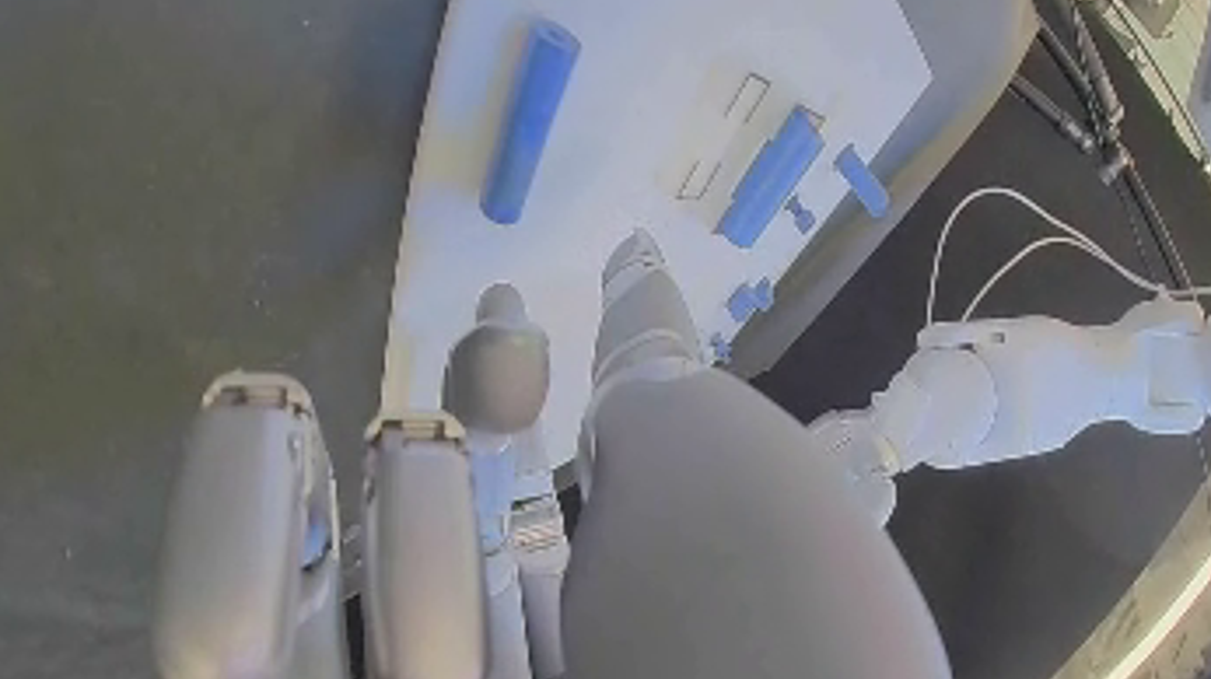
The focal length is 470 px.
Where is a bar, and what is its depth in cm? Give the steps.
Pixel: (526, 120)
Edge pixels: (504, 221), (557, 25)
Apparent size = √((557 - 504)² + (221 - 25)²) = 203 px
True size ≈ 4.9 cm
Distance = focal length × true size / apparent size = 470 × 4.9 / 203 = 11.3 cm
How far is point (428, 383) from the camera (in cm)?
20.2
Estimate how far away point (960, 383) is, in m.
0.363
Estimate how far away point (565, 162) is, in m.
0.157
